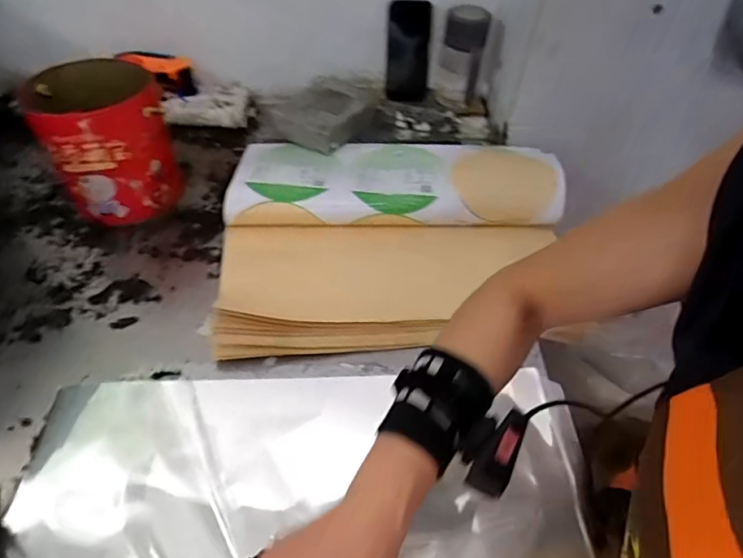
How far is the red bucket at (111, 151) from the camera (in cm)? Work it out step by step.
Edge pixels: (78, 60), (133, 224)
Real size ≈ 25.6 cm
Apparent size = √((133 - 78)² + (224 - 60)²) = 173 px
Focal length ≈ 490 px
Distance = focal length × real size / apparent size = 490 × 25.6 / 173 = 72.5 cm
